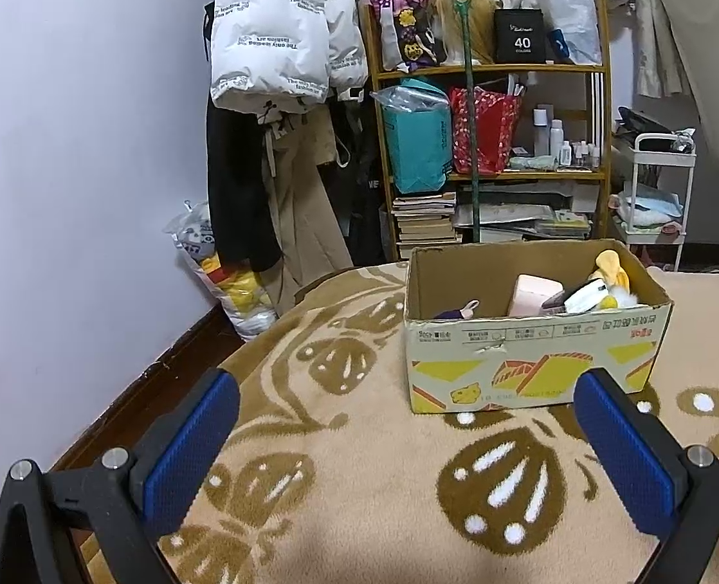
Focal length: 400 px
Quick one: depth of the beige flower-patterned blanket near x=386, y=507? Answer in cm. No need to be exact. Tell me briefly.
Roughly 29 cm from the viewpoint.
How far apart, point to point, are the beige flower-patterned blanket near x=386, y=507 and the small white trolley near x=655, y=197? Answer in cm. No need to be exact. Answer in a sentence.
I'd say 113 cm.
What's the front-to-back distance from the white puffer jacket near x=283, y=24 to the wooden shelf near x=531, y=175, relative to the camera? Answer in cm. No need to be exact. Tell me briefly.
Just about 33 cm.
